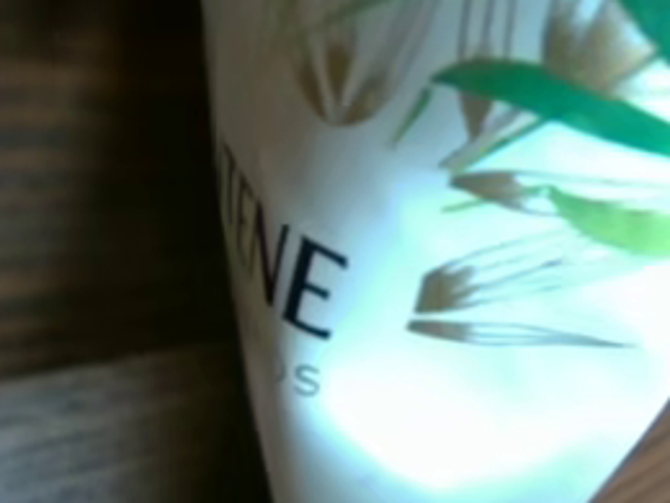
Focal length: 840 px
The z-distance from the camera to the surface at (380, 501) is 7 cm.
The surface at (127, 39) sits 9 cm from the camera.
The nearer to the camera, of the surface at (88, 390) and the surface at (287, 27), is the surface at (287, 27).
